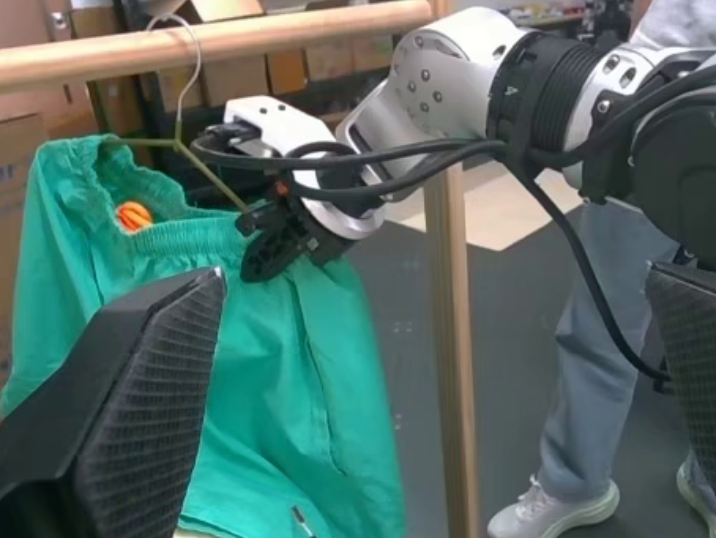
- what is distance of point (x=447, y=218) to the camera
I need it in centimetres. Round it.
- 55cm.
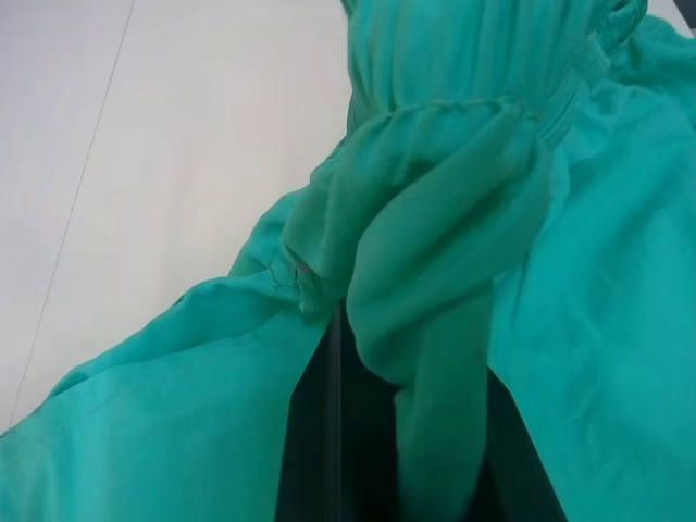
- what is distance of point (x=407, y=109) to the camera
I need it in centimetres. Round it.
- 6cm.
